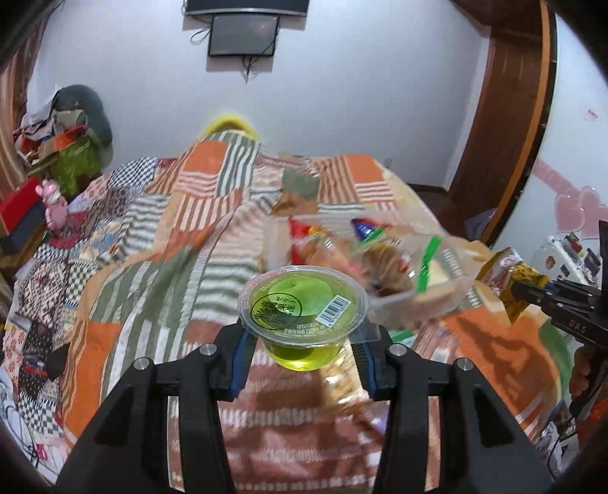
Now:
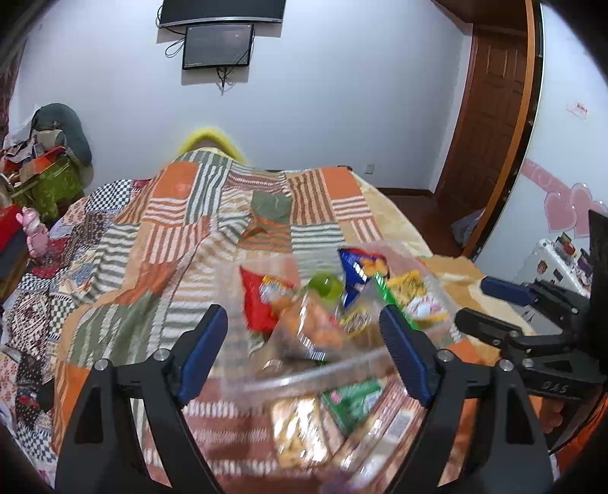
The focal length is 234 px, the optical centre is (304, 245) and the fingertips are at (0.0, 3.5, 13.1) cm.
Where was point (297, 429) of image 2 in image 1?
[342, 369]
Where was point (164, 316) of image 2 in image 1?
[202, 271]
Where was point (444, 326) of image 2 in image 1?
[463, 292]
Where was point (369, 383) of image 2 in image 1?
[403, 332]
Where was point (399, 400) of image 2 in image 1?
[435, 340]
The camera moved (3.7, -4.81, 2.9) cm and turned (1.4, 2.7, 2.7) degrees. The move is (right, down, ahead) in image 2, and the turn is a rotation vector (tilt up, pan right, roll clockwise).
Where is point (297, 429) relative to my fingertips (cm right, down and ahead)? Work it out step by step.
Same point in image 1: (342, 369)
Lens distortion: too large to triangulate
Depth: about 15.5 cm
Right of the camera: about -0.7 cm
Down from the camera: about 15.8 cm
Offset = (right, down, depth) - fingertips = (-0.7, 15.8, 15.5) - (0.0, 3.5, 13.1) = (-0.7, 12.3, 2.4) cm
Is that point where the fingertips would close? no
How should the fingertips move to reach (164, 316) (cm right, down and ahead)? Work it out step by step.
Same point in image 1: (202, 271)
Lens distortion: too large to triangulate
Depth: about 26.9 cm
Right of the camera: about -19.3 cm
Down from the camera: about 9.8 cm
Offset = (right, down, depth) - fingertips = (-19.3, 9.8, 26.9) - (0.0, 3.5, 13.1) = (-19.3, 6.3, 13.8) cm
Is that point where the fingertips would close? no
